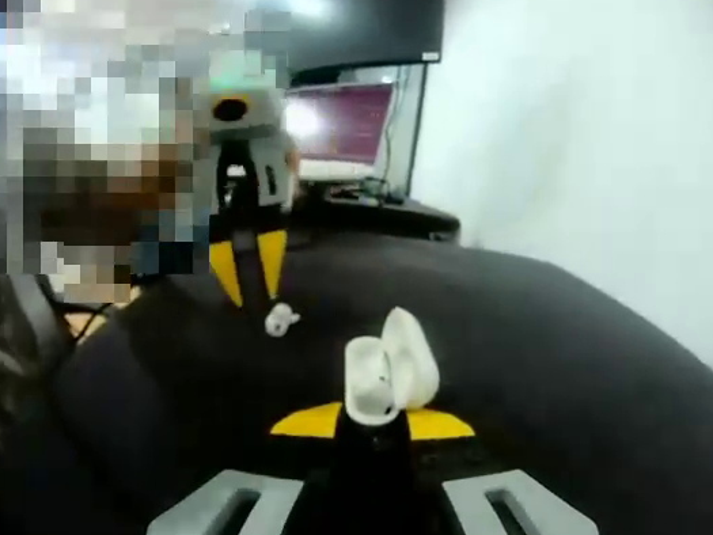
Prompt: Tell which is farther away: pixel (140,341) or pixel (485,322).
Response: Pixel (485,322)

Prompt: Estimate how far from the lens pixel (232,269) is. In m, please. Round it.
Response: 0.18 m

Prompt: What is the depth value of pixel (334,38), in m? Round it.
Response: 0.52 m

Prompt: Depth to pixel (508,113), please. In m, please. Round it.
Response: 0.81 m

Prompt: Depth to pixel (431,220), please. In m, please. Round it.
Response: 1.22 m

Prompt: Can you tell if pixel (207,398) is more than 0.06 m away from the camera?
Response: Yes

Prompt: Not the pixel distance, the real one: how far is pixel (207,398) from pixel (485,322), in m? Round it.
Response: 0.24 m

